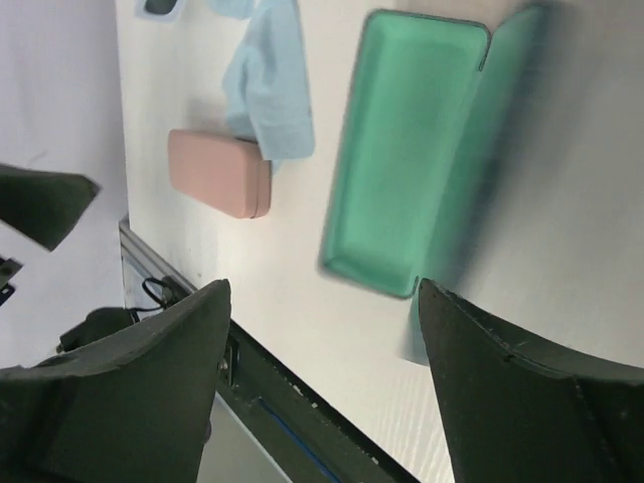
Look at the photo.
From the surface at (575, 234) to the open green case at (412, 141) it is 109 millimeters.
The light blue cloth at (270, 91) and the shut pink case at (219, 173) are 93 millimeters apart.
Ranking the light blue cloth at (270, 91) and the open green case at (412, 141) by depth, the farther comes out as the light blue cloth.
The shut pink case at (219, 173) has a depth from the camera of 378 millimeters.
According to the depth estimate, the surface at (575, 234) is 192 millimeters from the camera.
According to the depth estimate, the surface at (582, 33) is 177 millimeters from the camera.
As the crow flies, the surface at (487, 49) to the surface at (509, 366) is 191 millimeters.
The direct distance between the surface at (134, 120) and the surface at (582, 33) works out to 590 millimeters.
